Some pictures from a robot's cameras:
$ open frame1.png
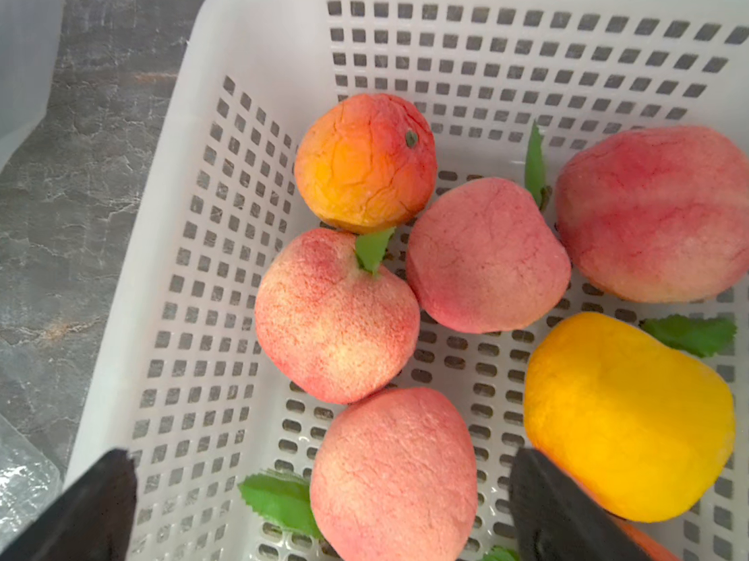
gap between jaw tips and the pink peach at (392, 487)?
Around 87 mm
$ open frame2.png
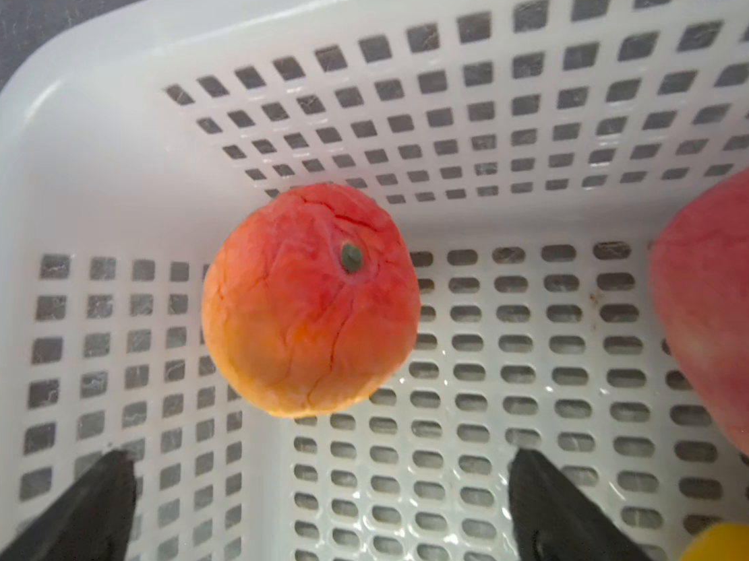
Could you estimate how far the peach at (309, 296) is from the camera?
Around 115 mm
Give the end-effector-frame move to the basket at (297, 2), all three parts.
5 mm left / 84 mm up / 36 mm forward
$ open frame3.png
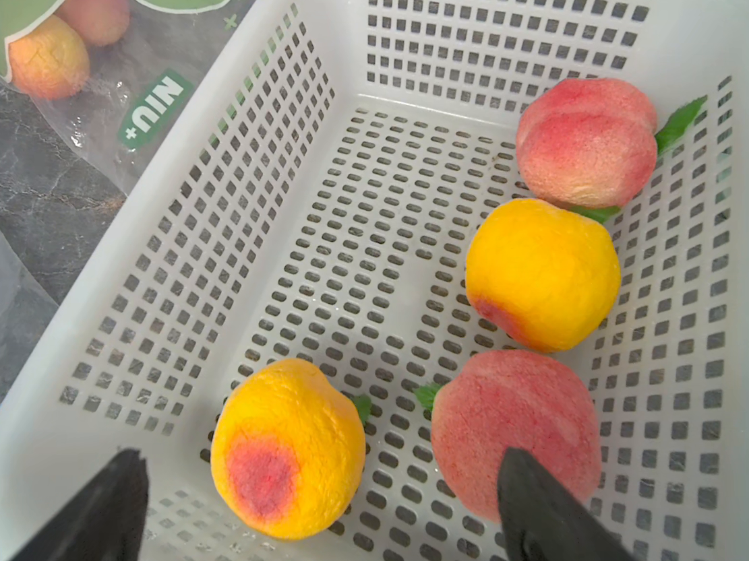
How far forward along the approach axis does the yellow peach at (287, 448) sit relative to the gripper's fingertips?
Around 69 mm
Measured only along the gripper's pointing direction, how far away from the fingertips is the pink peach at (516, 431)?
Around 65 mm
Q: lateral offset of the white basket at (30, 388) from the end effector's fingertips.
121 mm left
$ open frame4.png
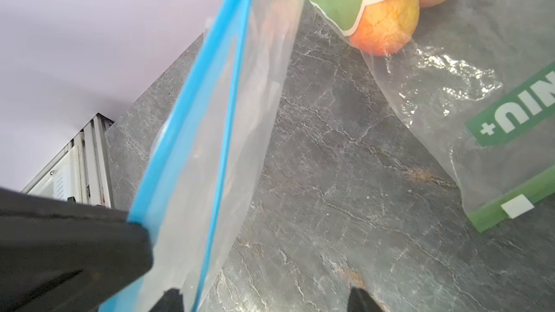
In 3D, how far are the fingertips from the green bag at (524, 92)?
Around 262 mm
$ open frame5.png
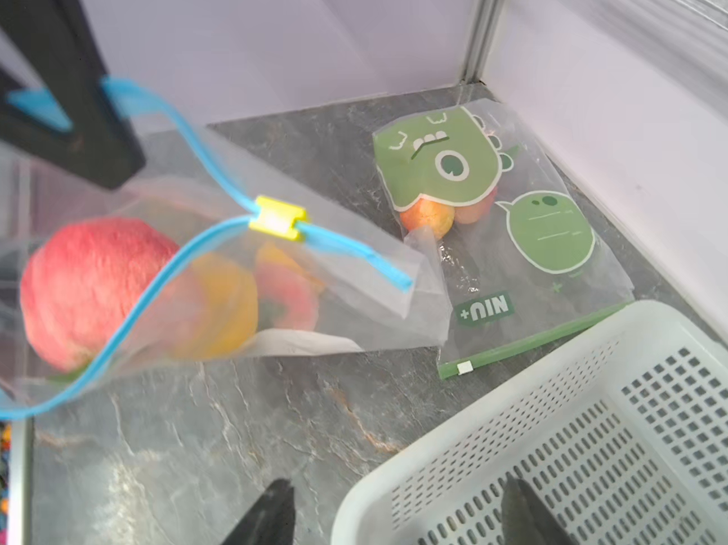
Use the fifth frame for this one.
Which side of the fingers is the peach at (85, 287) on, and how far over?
116 mm left
